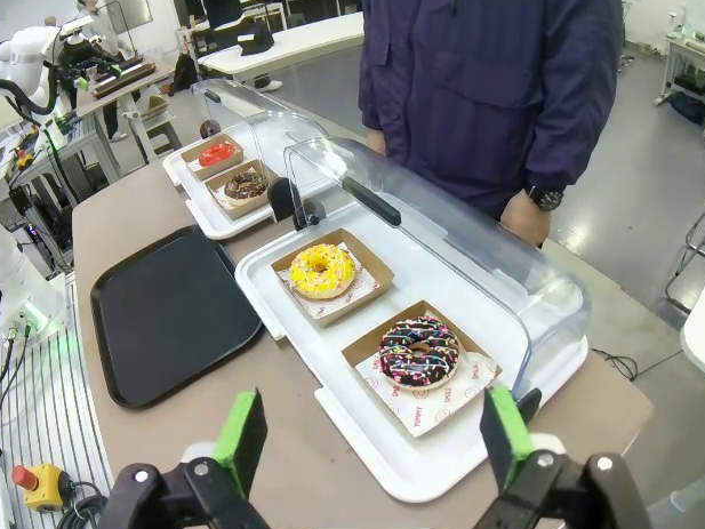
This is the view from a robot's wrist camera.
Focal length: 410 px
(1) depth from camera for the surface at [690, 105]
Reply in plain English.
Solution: The distance between the lens and the surface at [690, 105] is 2529 mm.
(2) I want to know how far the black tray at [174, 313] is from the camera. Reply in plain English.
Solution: The camera is separated from the black tray at [174, 313] by 611 mm.
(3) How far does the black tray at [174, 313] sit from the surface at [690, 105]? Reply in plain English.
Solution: From the surface at [690, 105] to the black tray at [174, 313] it is 4045 mm.
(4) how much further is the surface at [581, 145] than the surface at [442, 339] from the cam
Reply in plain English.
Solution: The surface at [581, 145] is more remote from the camera than the surface at [442, 339] by 92 mm.
